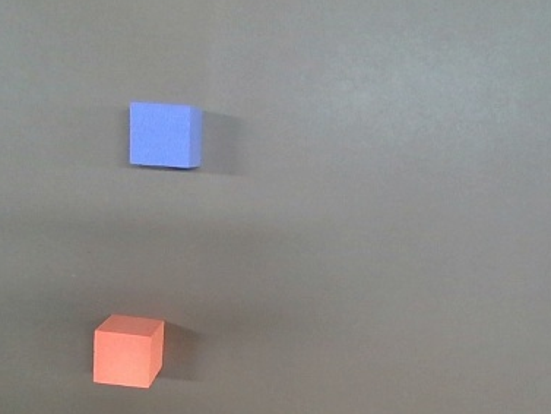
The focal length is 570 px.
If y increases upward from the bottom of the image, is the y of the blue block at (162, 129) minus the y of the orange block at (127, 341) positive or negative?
Positive
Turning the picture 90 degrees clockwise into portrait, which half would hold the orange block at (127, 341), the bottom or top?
Top
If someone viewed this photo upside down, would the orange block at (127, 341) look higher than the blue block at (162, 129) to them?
Yes
